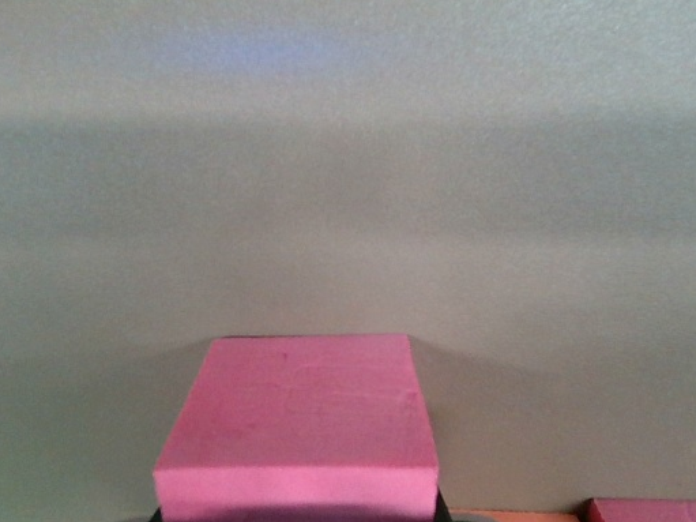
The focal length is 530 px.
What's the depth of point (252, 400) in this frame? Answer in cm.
12.9
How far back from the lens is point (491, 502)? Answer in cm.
18.2
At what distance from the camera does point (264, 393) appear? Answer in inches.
5.2
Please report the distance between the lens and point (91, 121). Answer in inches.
5.7
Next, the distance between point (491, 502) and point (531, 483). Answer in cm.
1.6
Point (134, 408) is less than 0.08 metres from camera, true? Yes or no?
no
